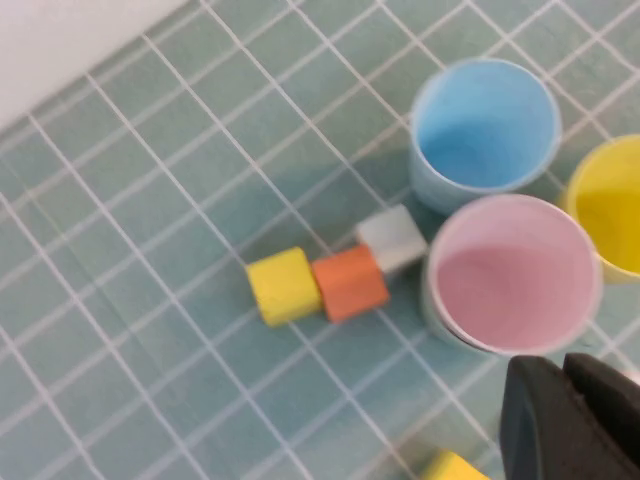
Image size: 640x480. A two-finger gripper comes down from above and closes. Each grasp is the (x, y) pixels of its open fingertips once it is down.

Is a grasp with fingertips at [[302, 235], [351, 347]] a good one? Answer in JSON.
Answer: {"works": true}

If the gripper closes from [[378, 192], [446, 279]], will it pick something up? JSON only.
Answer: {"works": false, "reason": "off_balance"}

